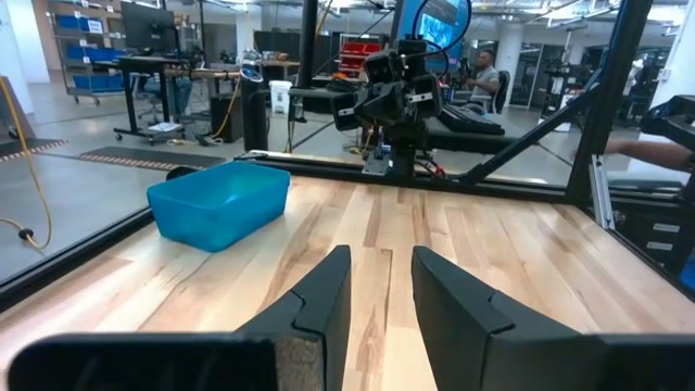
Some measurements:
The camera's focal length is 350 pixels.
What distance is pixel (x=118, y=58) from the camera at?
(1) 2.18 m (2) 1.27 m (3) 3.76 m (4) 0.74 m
(3) 3.76 m
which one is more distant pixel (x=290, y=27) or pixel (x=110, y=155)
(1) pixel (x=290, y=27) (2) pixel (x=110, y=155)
(1) pixel (x=290, y=27)
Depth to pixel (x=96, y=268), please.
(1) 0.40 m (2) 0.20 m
(1) 0.40 m
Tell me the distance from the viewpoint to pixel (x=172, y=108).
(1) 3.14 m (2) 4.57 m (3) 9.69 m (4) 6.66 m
(2) 4.57 m
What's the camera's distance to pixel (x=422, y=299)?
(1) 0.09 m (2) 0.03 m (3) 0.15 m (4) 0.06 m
(1) 0.09 m
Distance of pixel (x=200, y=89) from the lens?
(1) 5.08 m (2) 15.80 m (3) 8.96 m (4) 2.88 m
(1) 5.08 m
